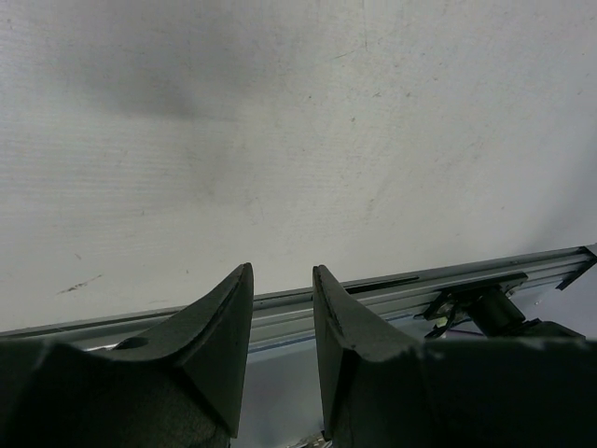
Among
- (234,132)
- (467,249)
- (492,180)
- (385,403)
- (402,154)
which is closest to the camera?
(385,403)

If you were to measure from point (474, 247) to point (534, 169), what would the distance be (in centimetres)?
11.5

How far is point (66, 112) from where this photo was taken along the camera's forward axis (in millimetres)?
163

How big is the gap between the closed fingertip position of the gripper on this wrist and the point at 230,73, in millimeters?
102

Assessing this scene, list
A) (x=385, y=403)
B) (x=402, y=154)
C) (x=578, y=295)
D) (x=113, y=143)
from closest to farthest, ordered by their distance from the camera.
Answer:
(x=385, y=403)
(x=113, y=143)
(x=402, y=154)
(x=578, y=295)

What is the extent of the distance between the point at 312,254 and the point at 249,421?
389mm

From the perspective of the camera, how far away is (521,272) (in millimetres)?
586

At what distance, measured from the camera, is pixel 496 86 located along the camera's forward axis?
26.0 centimetres

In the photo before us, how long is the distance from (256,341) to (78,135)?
0.282m

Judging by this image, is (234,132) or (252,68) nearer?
(252,68)

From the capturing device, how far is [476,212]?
15.00 inches

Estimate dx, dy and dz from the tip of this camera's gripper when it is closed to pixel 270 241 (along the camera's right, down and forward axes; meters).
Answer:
(-0.015, -0.007, 0.132)

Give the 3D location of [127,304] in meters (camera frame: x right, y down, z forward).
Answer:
(-0.125, 0.056, 0.269)

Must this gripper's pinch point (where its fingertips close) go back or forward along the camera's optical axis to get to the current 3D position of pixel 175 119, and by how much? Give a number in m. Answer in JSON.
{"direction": "forward", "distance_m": 0.036}

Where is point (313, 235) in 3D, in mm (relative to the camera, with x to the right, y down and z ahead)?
(14, 6, 298)

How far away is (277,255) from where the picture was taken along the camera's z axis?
0.977ft

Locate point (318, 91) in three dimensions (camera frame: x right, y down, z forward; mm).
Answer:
(12, -77, 206)

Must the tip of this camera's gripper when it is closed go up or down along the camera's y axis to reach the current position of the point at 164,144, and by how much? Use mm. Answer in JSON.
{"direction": "up", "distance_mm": 61}

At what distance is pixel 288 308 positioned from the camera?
1.219 feet

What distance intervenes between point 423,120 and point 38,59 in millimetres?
221

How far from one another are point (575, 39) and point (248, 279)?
29.2cm

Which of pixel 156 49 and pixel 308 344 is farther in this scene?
pixel 308 344

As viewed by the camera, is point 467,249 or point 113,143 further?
point 467,249

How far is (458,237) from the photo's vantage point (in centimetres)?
40.5

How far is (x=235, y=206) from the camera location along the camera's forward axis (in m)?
0.243

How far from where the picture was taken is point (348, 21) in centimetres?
18.5

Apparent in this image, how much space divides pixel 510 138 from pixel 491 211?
0.338ft
